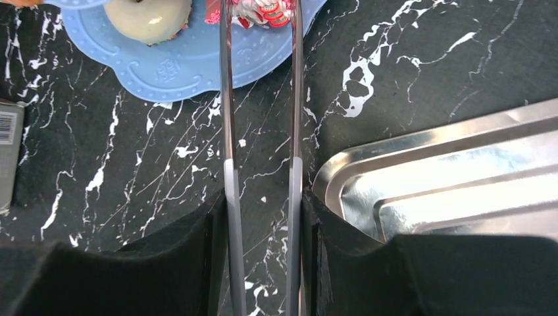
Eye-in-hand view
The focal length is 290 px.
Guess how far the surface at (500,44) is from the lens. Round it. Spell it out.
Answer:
Eighteen centimetres
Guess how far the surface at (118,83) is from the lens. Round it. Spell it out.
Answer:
Twenty-six centimetres
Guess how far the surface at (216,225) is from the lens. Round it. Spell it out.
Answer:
Nine centimetres
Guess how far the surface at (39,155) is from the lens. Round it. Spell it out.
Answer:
Twenty-nine centimetres
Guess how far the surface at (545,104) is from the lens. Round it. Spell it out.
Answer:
Seventeen centimetres
